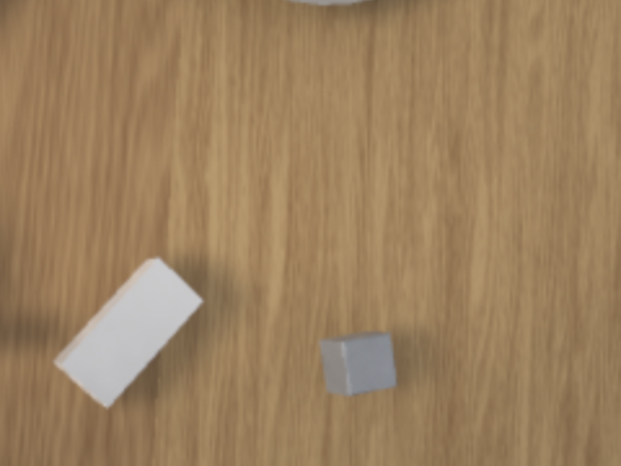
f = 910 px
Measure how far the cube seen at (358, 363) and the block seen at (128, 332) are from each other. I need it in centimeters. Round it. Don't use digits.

twelve centimetres

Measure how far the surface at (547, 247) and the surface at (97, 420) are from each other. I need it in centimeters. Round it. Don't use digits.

twenty-seven centimetres

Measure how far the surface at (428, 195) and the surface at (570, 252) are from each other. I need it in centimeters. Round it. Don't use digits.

ten centimetres

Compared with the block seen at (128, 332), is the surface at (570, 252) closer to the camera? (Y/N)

N

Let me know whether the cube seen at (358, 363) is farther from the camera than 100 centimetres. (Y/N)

N

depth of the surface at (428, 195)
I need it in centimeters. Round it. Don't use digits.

fifty centimetres

